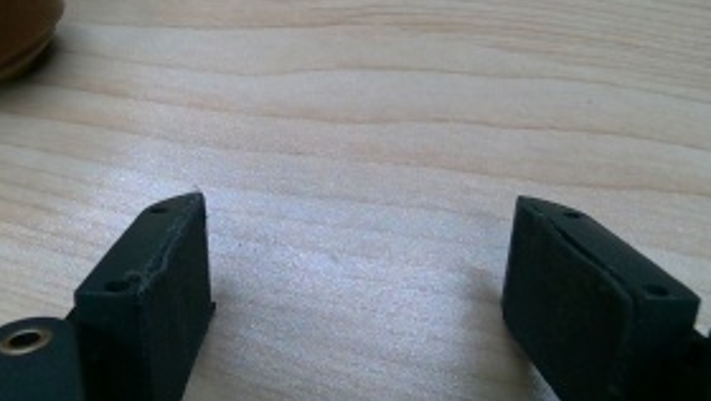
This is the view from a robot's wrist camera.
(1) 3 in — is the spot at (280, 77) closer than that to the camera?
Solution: nope
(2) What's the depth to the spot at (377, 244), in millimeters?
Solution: The spot at (377, 244) sits about 114 mm away.
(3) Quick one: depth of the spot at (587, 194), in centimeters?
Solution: Somewhere near 13 cm.
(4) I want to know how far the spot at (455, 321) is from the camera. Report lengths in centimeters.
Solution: About 11 cm.
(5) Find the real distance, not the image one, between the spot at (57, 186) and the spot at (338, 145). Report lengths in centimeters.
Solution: I get 6 cm.
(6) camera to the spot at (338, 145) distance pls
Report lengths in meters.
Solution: About 0.13 m from the camera.
